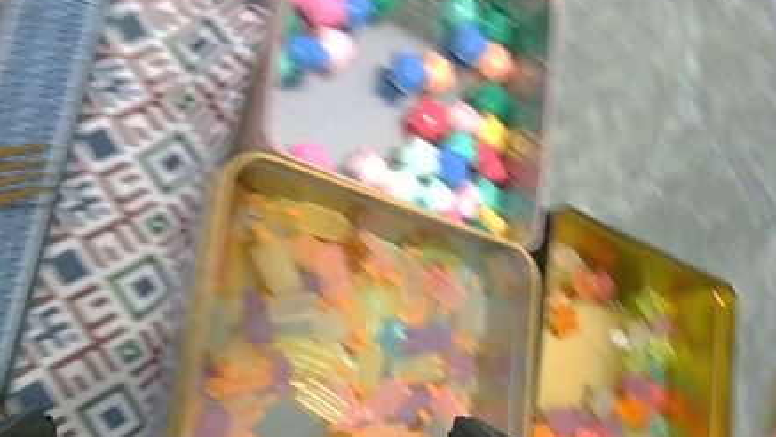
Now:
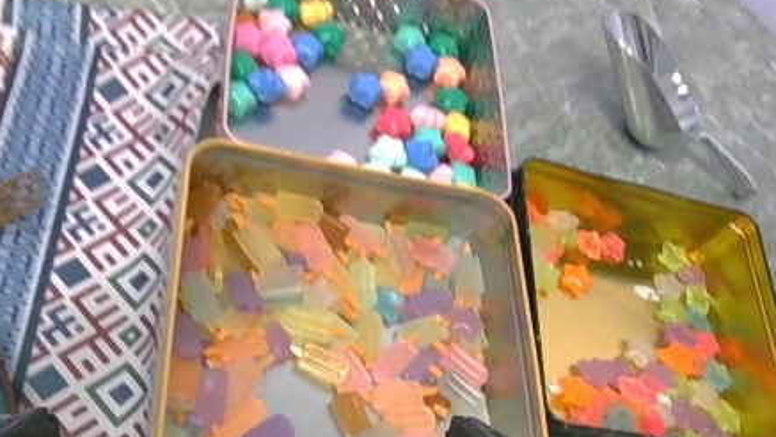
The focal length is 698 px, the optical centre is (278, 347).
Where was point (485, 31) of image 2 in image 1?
[542, 26]
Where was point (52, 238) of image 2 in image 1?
[46, 221]
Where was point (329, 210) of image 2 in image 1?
[351, 225]
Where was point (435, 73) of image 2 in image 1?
[481, 61]
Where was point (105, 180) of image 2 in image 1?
[112, 150]
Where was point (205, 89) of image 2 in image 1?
[247, 65]
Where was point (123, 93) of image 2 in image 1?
[141, 35]
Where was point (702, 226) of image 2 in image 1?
[683, 278]
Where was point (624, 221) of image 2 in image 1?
[617, 261]
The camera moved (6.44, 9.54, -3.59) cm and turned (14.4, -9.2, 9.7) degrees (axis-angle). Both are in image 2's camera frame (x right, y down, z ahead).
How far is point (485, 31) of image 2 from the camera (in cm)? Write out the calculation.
Match in image 1: (542, 26)
Lens distortion: small
Corrected for the turn = (542, 26) rotated by (-14.4, 9.2, -9.7) degrees = (605, 159)
Shift in y = 159 - 31 = 128 px
Pixels from centre = 159 - 347 = -188 px
Depth = (focal length * move down - pixels from centre * move ahead) / shift = (698 * 9.54 - (-188) * (-3.59)) / 128 = (6658.92 - 674.92) / 128 = 5984 / 128 = 46.8 cm
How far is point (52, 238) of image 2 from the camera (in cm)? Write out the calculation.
Match in image 1: (46, 221)
Lens distortion: small
Corrected for the turn = (46, 221) rotated by (-14.4, 9.2, -9.7) degrees = (164, 429)
Shift in y = 429 - 238 = 191 px
Pixels from centre = 429 - 347 = 82 px
Depth = (focal length * move down - pixels from centre * move ahead) / shift = (698 * 9.54 - 82 * (-3.59)) / 191 = (6658.92 - (-294.38)) / 191 = 6953.3 / 191 = 36.4 cm
